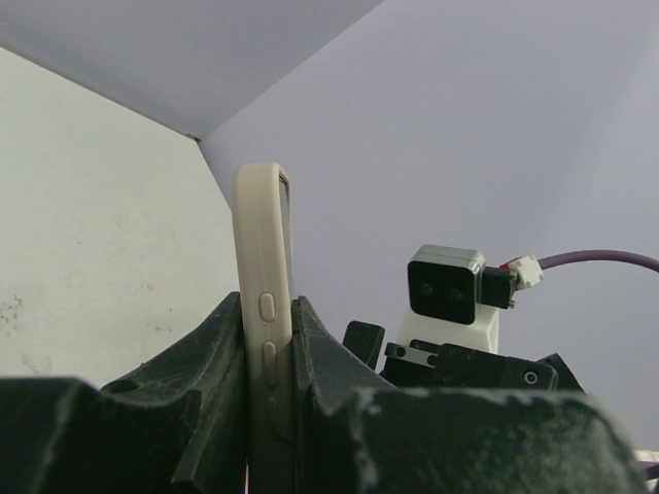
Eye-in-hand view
<question>How far is the spot at (61, 315) from where the picture was taken (m)? Leave out the unit.</question>
<answer>0.37</answer>
<question>What depth does the camera see the spot at (620, 177) at (m)? Leave out the unit.</question>
<answer>0.74</answer>
<question>the camera and the spot at (7, 148) less than 0.96 metres apart?</question>
<answer>yes</answer>
<question>Work out how far the spot at (345, 305) is from the spot at (137, 51). In m, please. Leave out the unit.</question>
<answer>0.55</answer>
<question>How much farther into the scene does the spot at (0, 199) lie than the spot at (285, 286) (m)? Leave out the unit.</question>
<answer>0.28</answer>
